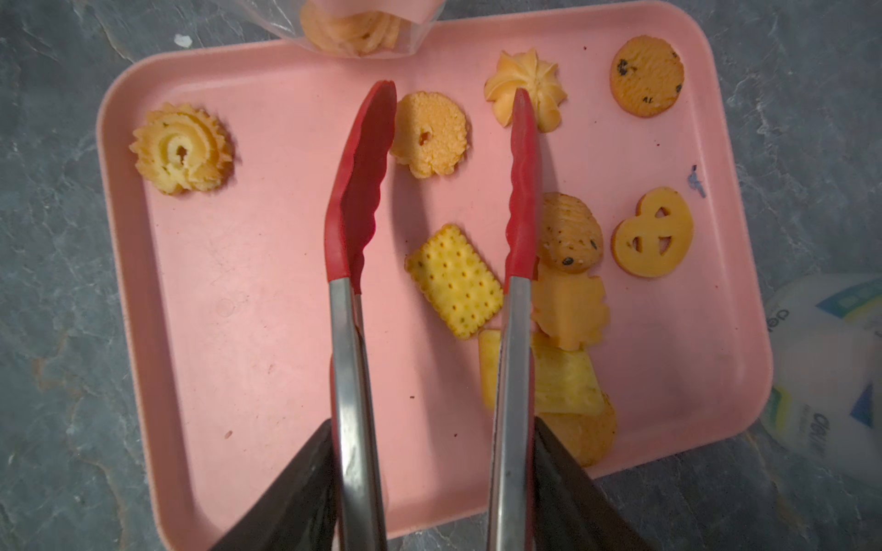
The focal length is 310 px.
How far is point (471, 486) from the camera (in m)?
0.15
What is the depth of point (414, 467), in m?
0.15
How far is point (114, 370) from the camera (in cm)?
14.4
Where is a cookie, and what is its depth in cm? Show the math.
Pixel: (647, 65)
Edge pixels: (636, 115), (656, 38)
Size in pixels = sqrt((656 - 636)^2 + (115 - 38)^2) = 80 px
Real size ≈ 4.3 cm
Depth = focal length * real size / size in pixels = 310 * 4.3 / 80 = 16.7 cm
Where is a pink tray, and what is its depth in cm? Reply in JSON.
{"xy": [218, 257], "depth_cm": 14.8}
